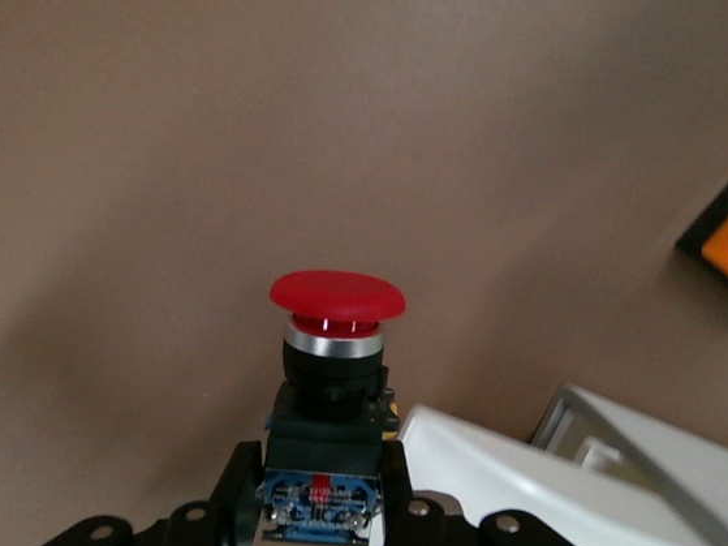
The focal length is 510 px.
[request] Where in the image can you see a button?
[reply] (334,361)
